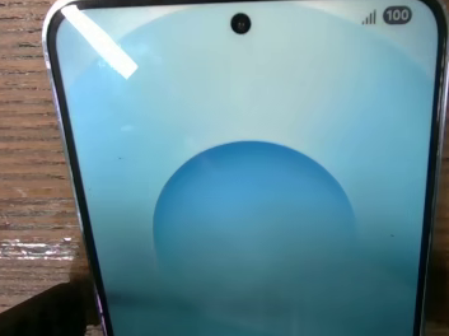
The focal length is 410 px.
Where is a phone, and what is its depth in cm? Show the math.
Position in the image: (251, 98)
Edge pixels: (74, 187), (436, 187)
Apparent size = 436 - 74 = 362 px
Actual size: about 7.4 cm
Distance = focal length * actual size / apparent size = 410 * 7.4 / 362 = 8.4 cm
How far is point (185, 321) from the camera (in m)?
0.094
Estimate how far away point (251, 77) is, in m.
0.076
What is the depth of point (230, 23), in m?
0.074
